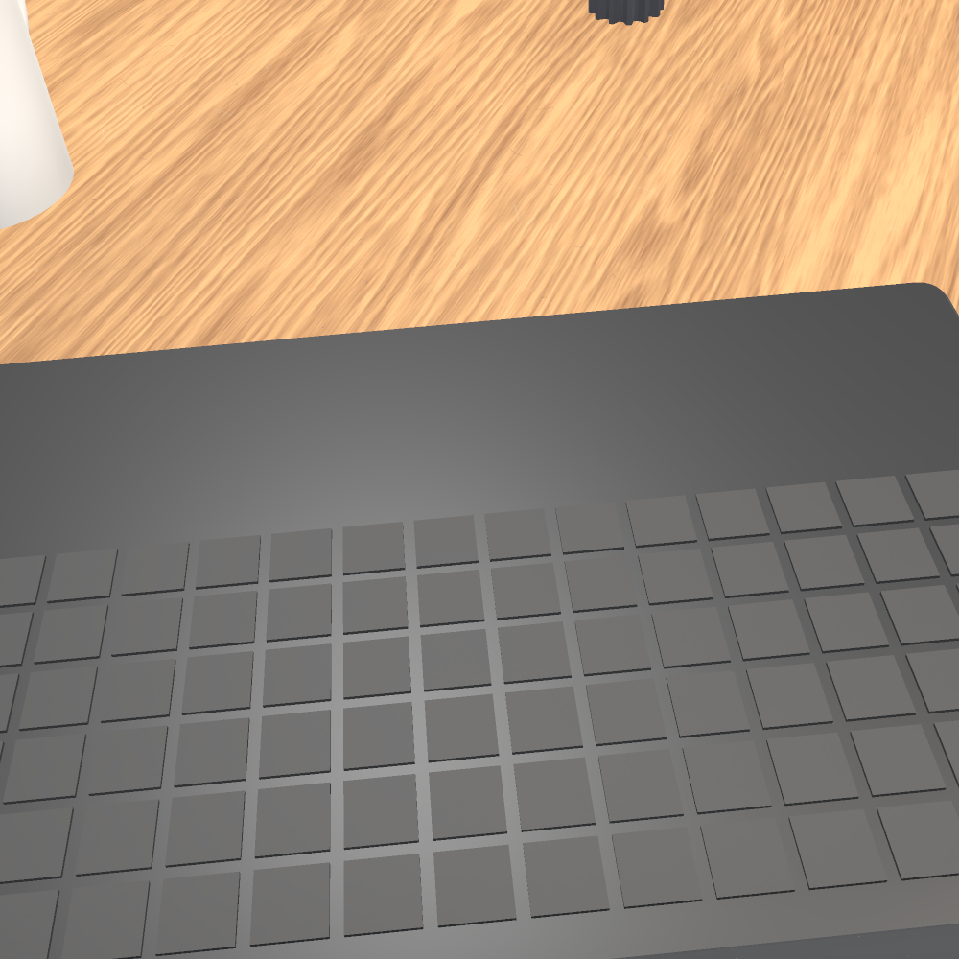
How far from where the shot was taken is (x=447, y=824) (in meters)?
0.255

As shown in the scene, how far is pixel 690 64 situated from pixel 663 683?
32.8 centimetres

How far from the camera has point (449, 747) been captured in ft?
0.881

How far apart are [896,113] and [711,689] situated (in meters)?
0.301

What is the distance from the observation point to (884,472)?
0.323m

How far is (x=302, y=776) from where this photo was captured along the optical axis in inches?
10.49

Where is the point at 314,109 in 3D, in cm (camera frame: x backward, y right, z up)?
(-50.0, -7.0, 15.6)

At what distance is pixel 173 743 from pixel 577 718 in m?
0.093

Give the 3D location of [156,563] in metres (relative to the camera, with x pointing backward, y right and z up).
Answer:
(-0.311, -0.085, -0.022)

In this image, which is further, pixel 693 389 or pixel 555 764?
pixel 693 389

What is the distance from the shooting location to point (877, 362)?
35.4cm

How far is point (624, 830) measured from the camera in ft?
0.832

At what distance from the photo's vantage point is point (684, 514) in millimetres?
314

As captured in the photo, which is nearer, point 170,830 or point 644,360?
point 170,830

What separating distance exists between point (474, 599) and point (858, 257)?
8.03 inches

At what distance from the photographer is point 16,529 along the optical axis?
0.323m

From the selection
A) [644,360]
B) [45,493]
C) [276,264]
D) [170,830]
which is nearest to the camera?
[170,830]

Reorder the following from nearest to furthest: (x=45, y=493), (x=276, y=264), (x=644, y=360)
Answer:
1. (x=45, y=493)
2. (x=644, y=360)
3. (x=276, y=264)

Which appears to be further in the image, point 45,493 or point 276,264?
point 276,264

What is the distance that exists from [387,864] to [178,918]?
0.044 m

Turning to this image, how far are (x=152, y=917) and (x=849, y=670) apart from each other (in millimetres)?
164

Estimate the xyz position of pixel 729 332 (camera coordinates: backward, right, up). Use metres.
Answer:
(-0.367, 0.077, 0.045)

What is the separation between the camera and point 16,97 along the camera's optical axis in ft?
1.400
